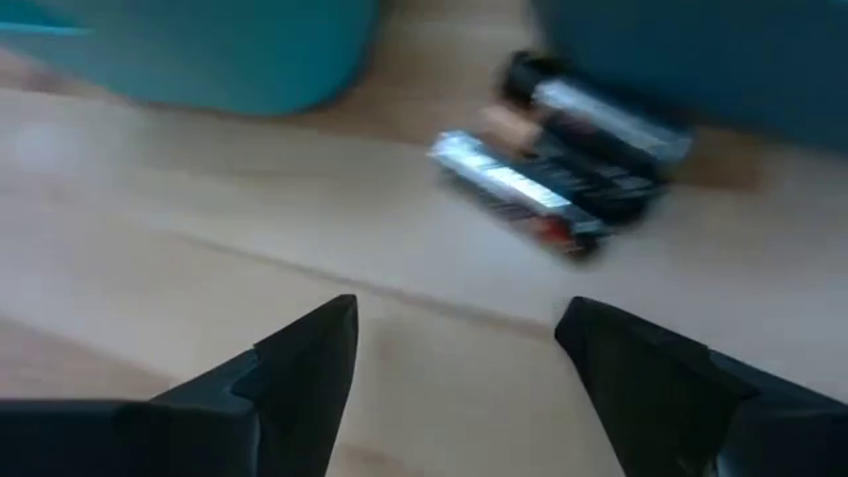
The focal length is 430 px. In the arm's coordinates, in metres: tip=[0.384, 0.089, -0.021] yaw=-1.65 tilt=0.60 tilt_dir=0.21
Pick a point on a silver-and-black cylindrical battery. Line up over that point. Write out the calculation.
Silver-and-black cylindrical battery: at (628, 138)
Going straight down, the gripper lands at: (470, 316)
Error right in the picture ≈ 0.037 m
Error up in the picture ≈ 0.036 m
Picture right, in the arm's axes = (cos(yaw), sin(yaw)) = (cos(-1.65), sin(-1.65)) = (-0.079, -0.997)
Picture up, in the arm's axes = (-sin(yaw), cos(yaw)) = (0.997, -0.079)
Move = error right × picture right + error up × picture up = 0.037 × (-0.079, -0.997) + 0.036 × (0.997, -0.079) = (0.033, -0.040) m
New position = tip + move = (0.384, 0.089) + (0.033, -0.040) = (0.417, 0.049) m
Length of the move = √(0.033² + (-0.040)²) = 0.052 m
Lined up before the move (within 0.02 m)? 0.052 ≥ 0.02, so no
